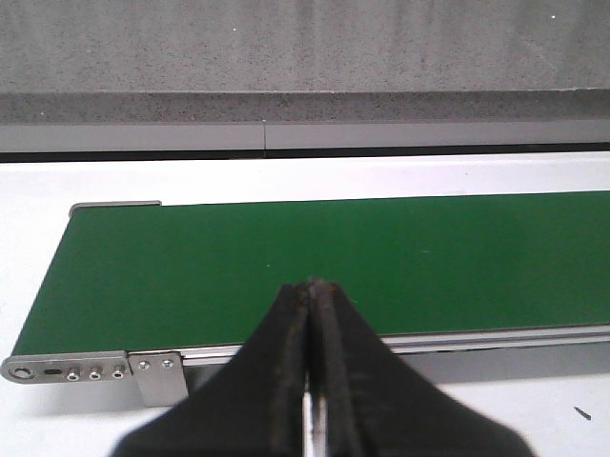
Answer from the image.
distance to point (x=345, y=78) minus distance to point (x=455, y=211) ... 14.0 cm
depth at point (x=569, y=241) ... 40.6 cm
viewer distance to point (x=470, y=38) ... 68.3 cm
